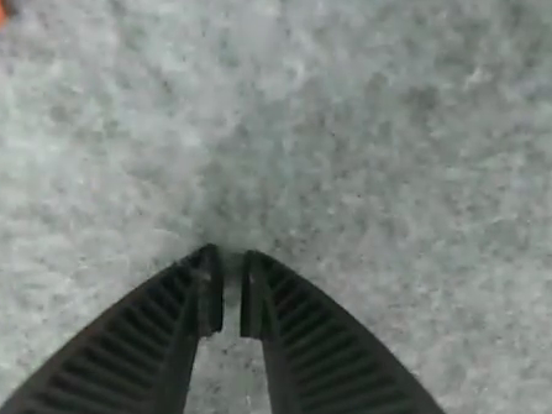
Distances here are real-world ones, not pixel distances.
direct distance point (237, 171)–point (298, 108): 0.7 in
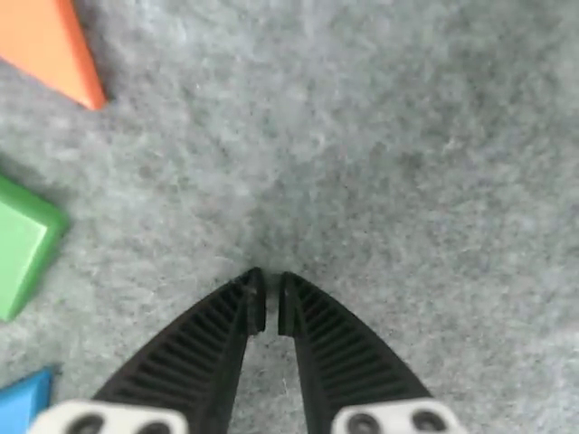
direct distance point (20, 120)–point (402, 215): 4.1 in
